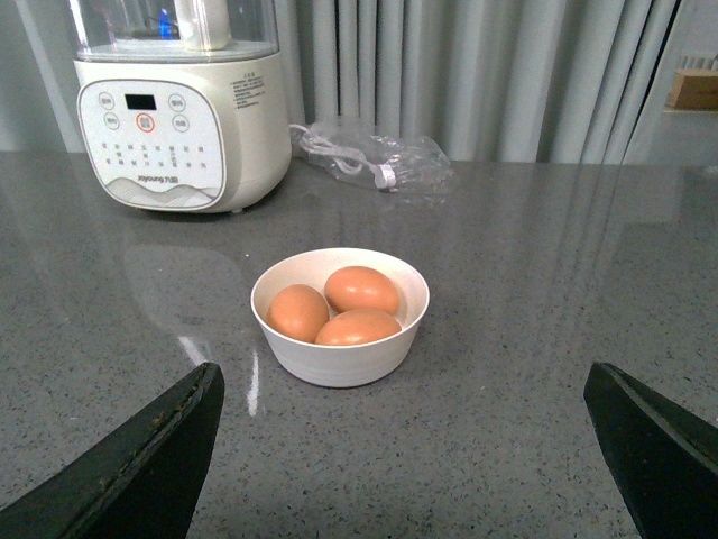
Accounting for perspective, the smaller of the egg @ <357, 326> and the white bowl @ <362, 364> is the egg.
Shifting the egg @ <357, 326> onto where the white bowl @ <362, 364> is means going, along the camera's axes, 0 centimetres to the right, 2 centimetres down and 1 centimetre back.
